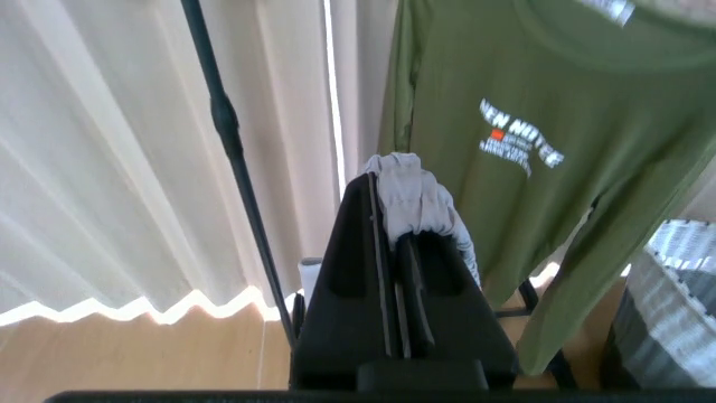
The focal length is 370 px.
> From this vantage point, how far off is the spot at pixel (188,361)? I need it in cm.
107.9
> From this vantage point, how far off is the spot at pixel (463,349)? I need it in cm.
7.0
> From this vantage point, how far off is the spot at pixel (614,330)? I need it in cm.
90.9
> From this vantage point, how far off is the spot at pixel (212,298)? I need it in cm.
113.5
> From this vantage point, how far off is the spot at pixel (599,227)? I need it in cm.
47.9
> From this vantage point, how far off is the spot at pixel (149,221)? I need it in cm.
94.5
